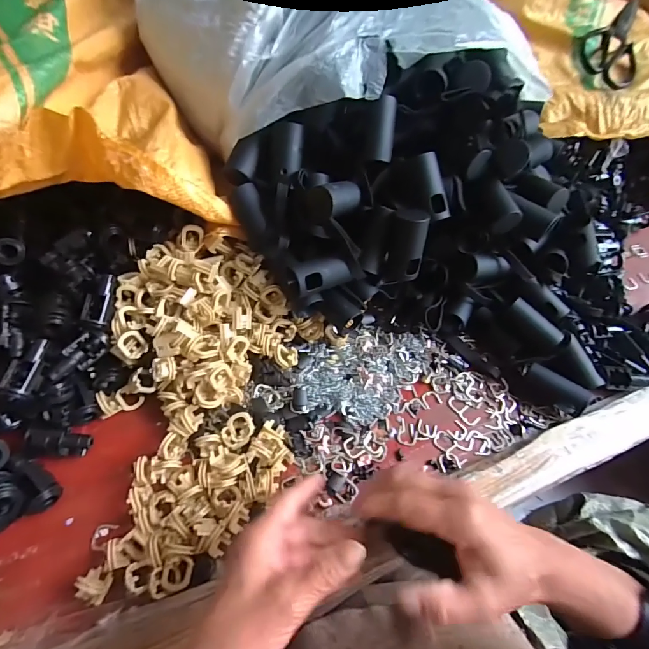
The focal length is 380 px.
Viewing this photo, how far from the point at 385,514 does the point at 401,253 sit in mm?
219

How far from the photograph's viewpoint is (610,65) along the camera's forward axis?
0.593m

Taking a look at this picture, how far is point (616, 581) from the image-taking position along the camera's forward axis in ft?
0.833

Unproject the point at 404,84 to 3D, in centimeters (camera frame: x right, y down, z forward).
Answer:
(7.8, -23.5, 37.4)

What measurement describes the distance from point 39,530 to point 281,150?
1.299 ft

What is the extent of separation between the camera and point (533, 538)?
0.851 feet

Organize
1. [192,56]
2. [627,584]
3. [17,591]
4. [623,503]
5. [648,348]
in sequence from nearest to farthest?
1. [627,584]
2. [17,591]
3. [192,56]
4. [648,348]
5. [623,503]

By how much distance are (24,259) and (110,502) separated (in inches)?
10.28

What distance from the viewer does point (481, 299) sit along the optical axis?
444 millimetres

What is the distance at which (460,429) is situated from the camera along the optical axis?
0.399 meters

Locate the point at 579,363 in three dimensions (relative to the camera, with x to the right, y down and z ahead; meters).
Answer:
(0.271, 0.042, 0.416)

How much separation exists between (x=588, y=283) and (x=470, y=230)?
19.2 centimetres

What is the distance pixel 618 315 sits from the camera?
0.452 m

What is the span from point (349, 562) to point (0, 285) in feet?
1.333

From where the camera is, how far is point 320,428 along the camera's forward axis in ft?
1.250

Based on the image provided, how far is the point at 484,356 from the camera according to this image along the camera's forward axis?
17.39 inches

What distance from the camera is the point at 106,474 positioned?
34.4 cm

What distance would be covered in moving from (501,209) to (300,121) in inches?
8.26

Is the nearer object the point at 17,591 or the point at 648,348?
the point at 17,591

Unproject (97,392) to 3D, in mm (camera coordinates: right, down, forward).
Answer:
(-212, 63, 353)

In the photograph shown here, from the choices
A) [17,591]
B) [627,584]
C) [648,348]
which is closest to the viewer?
[627,584]

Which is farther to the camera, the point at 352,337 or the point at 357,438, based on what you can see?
the point at 352,337
